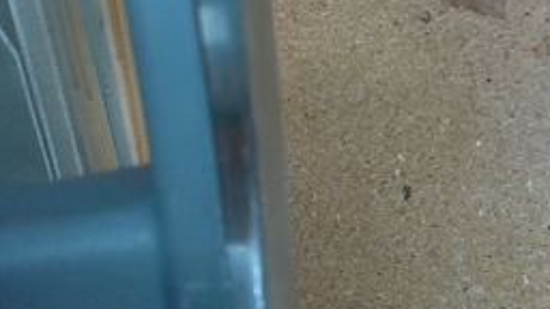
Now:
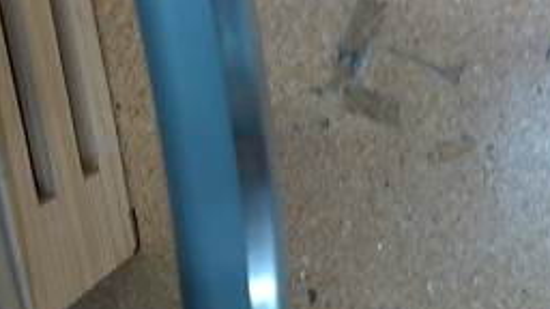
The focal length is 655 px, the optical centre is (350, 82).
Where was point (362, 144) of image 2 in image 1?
[464, 39]
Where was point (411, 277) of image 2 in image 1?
[510, 175]
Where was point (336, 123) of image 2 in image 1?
[438, 17]
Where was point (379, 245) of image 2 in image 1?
[478, 142]
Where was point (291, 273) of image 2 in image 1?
[387, 171]
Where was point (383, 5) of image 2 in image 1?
out of view
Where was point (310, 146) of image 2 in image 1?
[410, 43]
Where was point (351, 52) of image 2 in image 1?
out of view
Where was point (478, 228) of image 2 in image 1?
out of view
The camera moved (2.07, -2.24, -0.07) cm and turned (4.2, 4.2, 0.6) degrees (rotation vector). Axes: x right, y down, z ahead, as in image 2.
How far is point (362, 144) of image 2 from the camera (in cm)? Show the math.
Match in image 1: (464, 39)
Lens distortion: small
Without the rotation = (464, 39) rotated by (-4.2, -4.2, -0.6) degrees = (415, 86)
Parallax in y = 86 - 144 = -58 px
Pixels from centre = 86 - 82 = 4 px
Depth = (focal length * move down - pixels from centre * move ahead) / parallax = (655 * (-2.24) - 4 * (-0.07)) / (-58) = (-1467.2 - (-0.28)) / (-58) = -1466.92 / (-58) = 25.3 cm
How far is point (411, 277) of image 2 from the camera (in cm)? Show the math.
Match in image 1: (510, 175)
Lens distortion: small
Without the rotation = (510, 175) rotated by (-4.2, -4.2, -0.6) degrees = (463, 221)
Parallax in y = 221 - 277 = -56 px
Pixels from centre = 221 - 82 = 139 px
Depth = (focal length * move down - pixels from centre * move ahead) / parallax = (655 * (-2.24) - 139 * (-0.07)) / (-56) = (-1467.2 - (-9.73)) / (-56) = -1457.47 / (-56) = 26.0 cm
